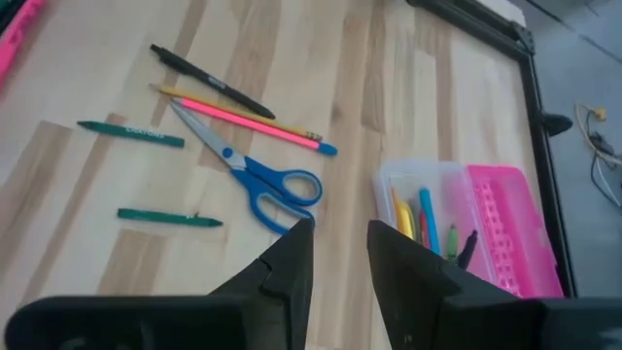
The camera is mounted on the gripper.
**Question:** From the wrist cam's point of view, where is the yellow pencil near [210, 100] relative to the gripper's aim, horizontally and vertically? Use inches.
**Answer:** 4.6 left / 0.5 up

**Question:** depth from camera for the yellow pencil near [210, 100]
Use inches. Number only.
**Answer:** 13.1

